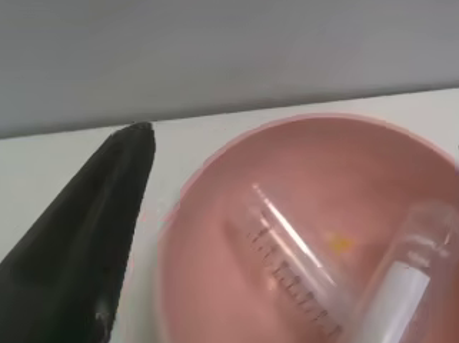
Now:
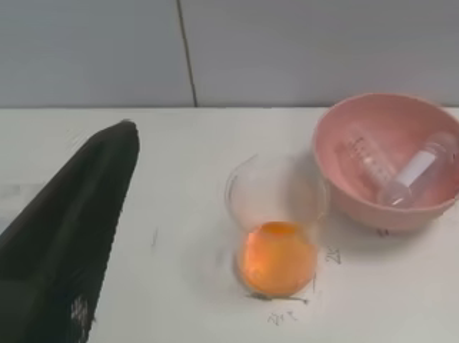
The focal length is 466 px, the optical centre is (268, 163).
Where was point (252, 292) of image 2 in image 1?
out of view
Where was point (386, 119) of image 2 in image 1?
[321, 160]
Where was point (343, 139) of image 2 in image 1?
[237, 217]
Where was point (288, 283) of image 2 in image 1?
out of view
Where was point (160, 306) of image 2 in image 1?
out of view
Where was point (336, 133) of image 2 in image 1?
[224, 203]
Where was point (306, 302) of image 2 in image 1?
out of view
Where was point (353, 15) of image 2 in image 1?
out of view
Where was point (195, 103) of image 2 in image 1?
out of view
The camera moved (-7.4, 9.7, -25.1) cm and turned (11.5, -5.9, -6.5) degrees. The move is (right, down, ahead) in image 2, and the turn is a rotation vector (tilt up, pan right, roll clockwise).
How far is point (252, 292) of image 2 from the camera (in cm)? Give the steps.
Match in image 1: out of view, so can't triangulate
Estimated depth ~ 41.1 cm
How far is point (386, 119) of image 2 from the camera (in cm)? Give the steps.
Match in image 1: (321, 160)
Lens distortion: small
With the camera's turn undone = (321, 160) rotated by (-11.5, 5.9, 6.5) degrees = (367, 264)
Parallax in y = 264 - 119 = 145 px
Pixels from centre = 264 - 163 = 101 px
Depth = (focal length * move down - pixels from centre * move ahead) / parallax = (466 * 9.7 - 101 * (-25.1)) / 145 = (4520.2 - (-2535.1)) / 145 = 7055.3 / 145 = 48.7 cm
